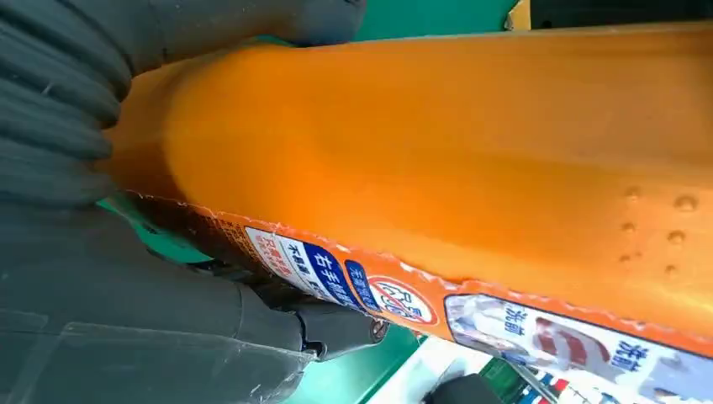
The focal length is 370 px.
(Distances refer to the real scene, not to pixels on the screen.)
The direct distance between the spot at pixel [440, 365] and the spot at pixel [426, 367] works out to 66 millimetres.
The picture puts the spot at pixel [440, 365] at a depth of 795 millimetres.
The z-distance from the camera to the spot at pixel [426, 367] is 745 millimetres.
